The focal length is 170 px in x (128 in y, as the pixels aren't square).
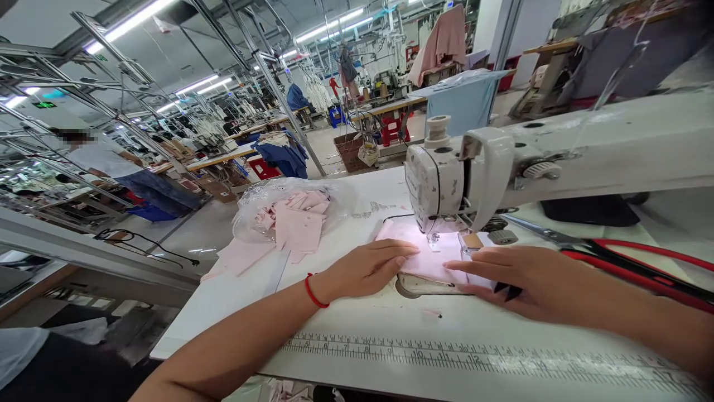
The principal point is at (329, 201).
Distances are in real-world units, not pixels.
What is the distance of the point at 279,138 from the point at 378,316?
178.0 cm

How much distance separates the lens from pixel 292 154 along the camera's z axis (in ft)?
5.503

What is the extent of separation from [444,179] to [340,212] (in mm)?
289

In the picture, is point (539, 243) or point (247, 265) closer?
point (539, 243)

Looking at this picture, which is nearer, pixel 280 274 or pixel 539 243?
pixel 539 243

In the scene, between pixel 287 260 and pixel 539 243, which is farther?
pixel 287 260

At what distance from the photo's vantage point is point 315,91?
11.468ft

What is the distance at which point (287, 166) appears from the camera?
178.4cm

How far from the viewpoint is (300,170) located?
182.7cm

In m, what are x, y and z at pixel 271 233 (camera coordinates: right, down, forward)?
(-0.136, 0.100, 0.407)

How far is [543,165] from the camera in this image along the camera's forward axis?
0.106 m

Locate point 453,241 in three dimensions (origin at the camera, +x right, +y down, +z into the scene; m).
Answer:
(0.196, 0.085, 0.277)

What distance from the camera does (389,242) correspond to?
25.6 centimetres

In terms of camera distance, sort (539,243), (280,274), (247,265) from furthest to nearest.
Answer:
1. (247,265)
2. (280,274)
3. (539,243)

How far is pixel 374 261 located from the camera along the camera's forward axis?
22.5 centimetres

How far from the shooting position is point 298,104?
13.167 ft

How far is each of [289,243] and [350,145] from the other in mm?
1740

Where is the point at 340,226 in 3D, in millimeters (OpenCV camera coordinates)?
(22, 72, 381)

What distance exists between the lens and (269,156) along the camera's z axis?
166.6cm

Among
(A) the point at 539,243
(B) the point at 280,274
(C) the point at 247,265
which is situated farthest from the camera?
(C) the point at 247,265

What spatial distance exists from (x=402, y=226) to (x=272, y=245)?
27.7cm

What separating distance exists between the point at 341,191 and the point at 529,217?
1.129 feet

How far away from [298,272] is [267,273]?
7.2 centimetres
